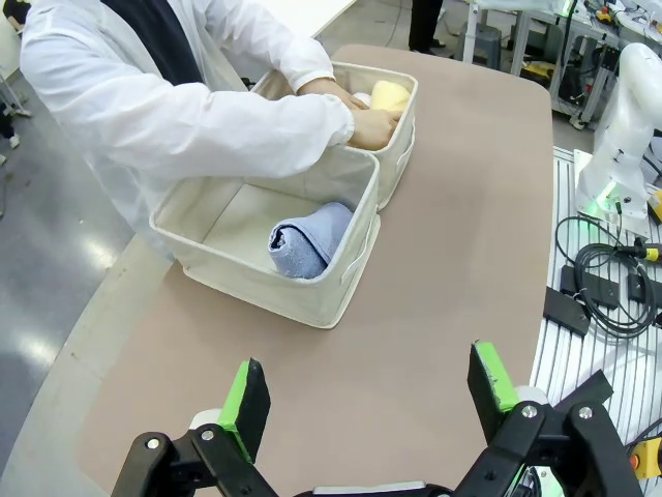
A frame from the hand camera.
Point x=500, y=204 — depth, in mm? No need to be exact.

618 mm

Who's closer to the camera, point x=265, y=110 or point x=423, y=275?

point x=265, y=110

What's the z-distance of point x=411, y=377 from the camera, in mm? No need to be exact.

478 mm

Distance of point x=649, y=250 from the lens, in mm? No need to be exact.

639 mm

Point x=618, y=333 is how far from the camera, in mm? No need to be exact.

582 mm

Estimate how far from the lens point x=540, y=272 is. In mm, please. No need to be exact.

540 mm

